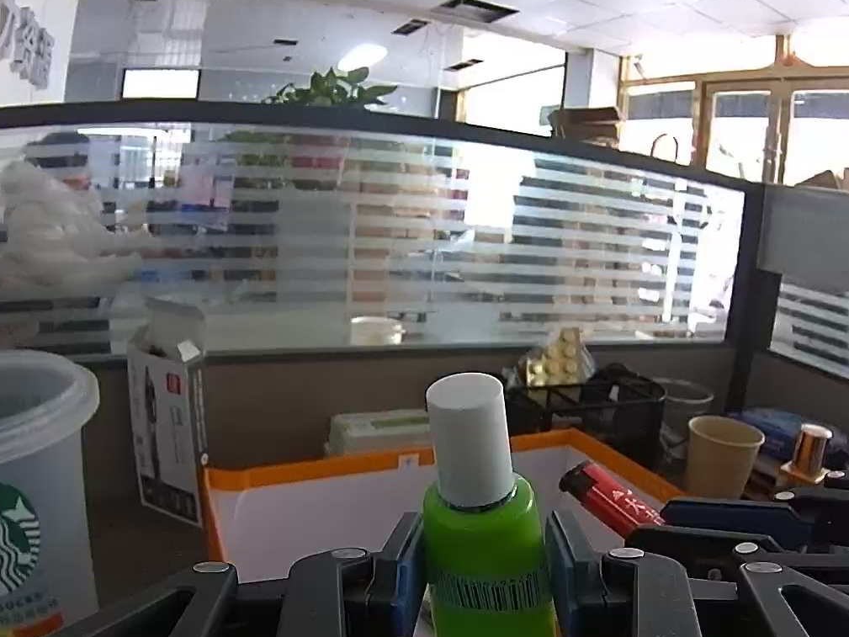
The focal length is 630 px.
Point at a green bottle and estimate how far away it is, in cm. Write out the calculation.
Location: (480, 512)
Edges: (425, 546), (541, 530)
Span in the image = sqrt((541 - 425)^2 + (546 - 530)^2) = 117 px
Physical span: about 2.4 cm
Depth = focal length * physical span / span in the image = 630 * 2.4 / 117 = 12.9 cm
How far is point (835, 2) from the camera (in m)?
3.077
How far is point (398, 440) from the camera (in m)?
0.558
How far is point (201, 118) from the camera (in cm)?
45.1
